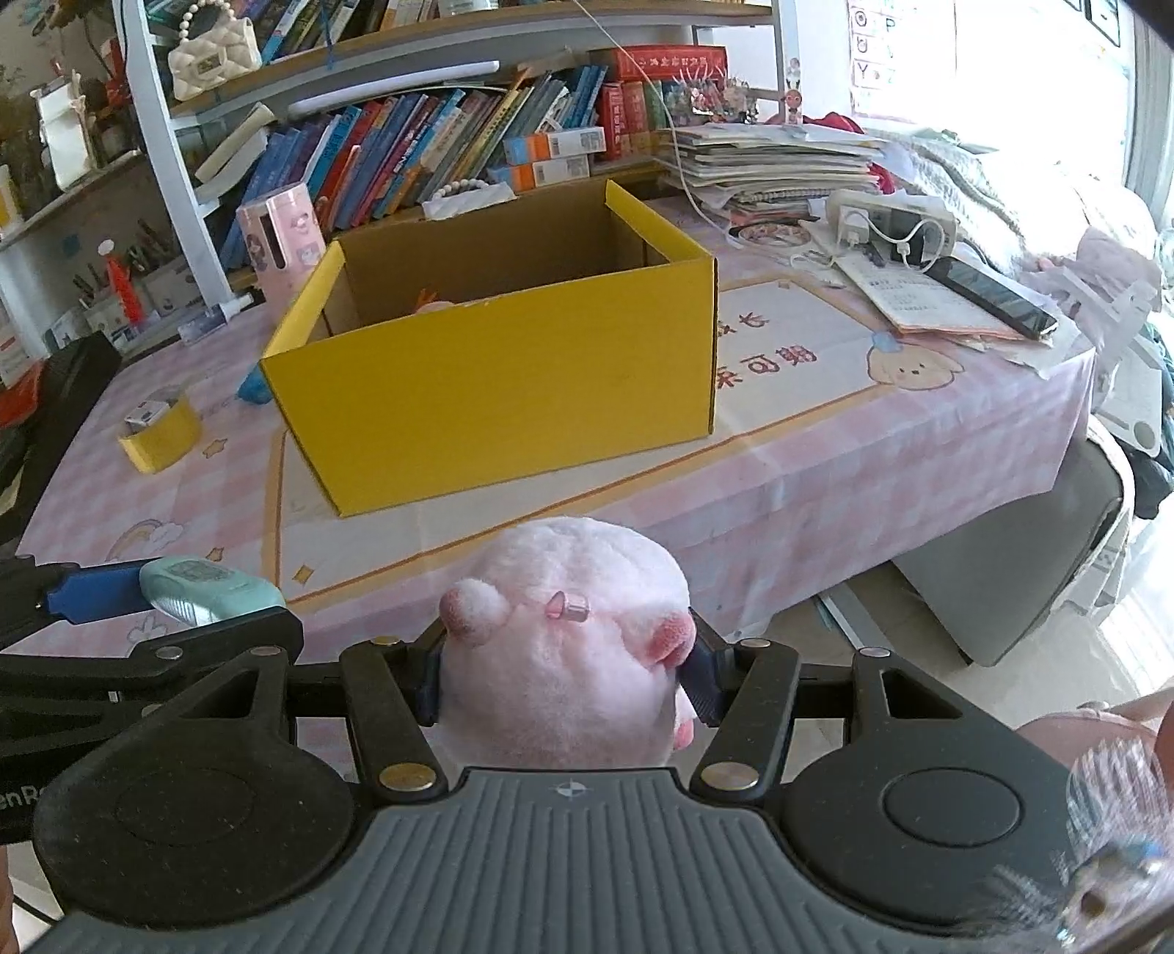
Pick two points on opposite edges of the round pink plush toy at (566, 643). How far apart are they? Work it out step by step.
Real span ≈ 4.7 cm
Endpoints: (444, 643), (694, 643)
Apparent span = 694 − 444 = 250 px
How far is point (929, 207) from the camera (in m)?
0.490
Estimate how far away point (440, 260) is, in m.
0.421
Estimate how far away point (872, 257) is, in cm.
49.8
